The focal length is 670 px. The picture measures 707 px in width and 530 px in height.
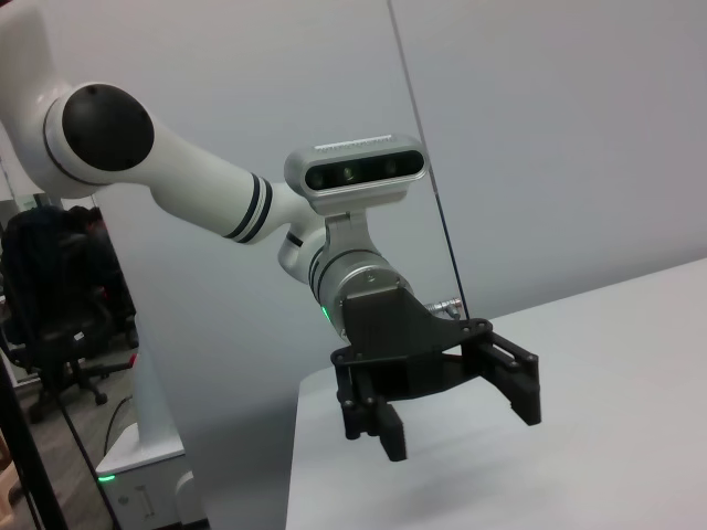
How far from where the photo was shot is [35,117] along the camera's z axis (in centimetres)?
42.7

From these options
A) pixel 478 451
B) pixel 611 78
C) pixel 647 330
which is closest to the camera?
pixel 478 451

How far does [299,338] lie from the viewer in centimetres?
85.3

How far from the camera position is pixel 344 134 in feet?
2.67

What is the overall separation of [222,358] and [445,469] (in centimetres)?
40.3

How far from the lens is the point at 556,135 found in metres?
0.83

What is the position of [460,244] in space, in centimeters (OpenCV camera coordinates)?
(12.6, -2.8, 85.2)

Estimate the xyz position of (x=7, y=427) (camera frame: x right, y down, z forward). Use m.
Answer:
(-0.487, 0.223, 0.931)

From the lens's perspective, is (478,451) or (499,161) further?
(499,161)

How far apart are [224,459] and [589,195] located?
0.58m

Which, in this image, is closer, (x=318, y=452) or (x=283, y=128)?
(x=318, y=452)

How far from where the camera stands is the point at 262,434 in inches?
34.49

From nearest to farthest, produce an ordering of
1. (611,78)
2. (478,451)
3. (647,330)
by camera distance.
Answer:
(478,451), (647,330), (611,78)

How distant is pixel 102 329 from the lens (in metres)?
2.47

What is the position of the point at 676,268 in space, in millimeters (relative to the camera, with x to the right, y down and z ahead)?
(403, 3, 863)

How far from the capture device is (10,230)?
228.0 cm

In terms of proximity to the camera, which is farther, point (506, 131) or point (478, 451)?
point (506, 131)

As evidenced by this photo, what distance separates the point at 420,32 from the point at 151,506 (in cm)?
110.9

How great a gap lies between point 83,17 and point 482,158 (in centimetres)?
49.5

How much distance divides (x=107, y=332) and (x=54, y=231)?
41.9 centimetres

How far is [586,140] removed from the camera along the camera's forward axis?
0.84 m

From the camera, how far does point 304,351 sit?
85.6 centimetres

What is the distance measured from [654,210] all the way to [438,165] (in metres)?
0.28
